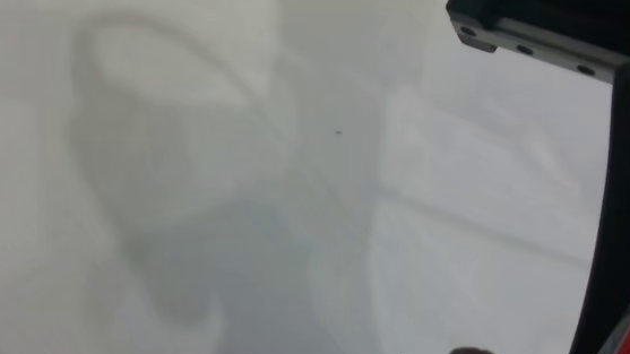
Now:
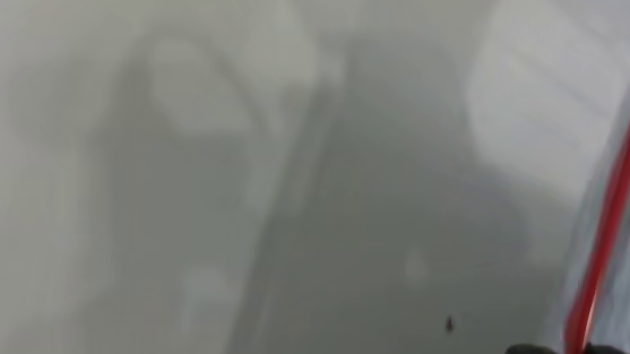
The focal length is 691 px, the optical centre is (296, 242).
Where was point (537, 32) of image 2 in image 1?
[415, 45]
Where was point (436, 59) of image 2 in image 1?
[292, 83]
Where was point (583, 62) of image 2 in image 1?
[466, 79]
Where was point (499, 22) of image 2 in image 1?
[371, 35]
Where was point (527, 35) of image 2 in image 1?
[403, 50]
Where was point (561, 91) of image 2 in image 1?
[440, 112]
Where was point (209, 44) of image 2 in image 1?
out of view
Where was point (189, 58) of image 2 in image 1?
out of view
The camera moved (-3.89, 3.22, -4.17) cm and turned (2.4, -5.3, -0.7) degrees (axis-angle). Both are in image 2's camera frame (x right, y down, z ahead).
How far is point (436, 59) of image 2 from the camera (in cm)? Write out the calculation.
In image 1: (292, 83)
Lens distortion: small
Without the rotation = (292, 83) rotated by (-2.4, 5.3, 0.7) degrees = (358, 113)
Shift in x = 358 - 436 = -78 px
Pixels from centre = 358 - 296 = 62 px
Depth = (focal length * move right - pixels from centre * move ahead) / shift = (691 * (-3.89) - 62 * (-4.17)) / (-78) = (-2687.99 - (-258.54)) / (-78) = -2429.45 / (-78) = 31.1 cm
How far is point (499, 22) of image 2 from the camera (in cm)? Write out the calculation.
In image 1: (371, 35)
Lens distortion: small
Without the rotation = (371, 35) rotated by (-2.4, 5.3, 0.7) degrees = (438, 65)
Shift in x = 438 - 499 = -61 px
Pixels from centre = 438 - 296 = 142 px
Depth = (focal length * move right - pixels from centre * move ahead) / shift = (691 * (-3.89) - 142 * (-4.17)) / (-61) = (-2687.99 - (-592.14)) / (-61) = -2095.85 / (-61) = 34.4 cm
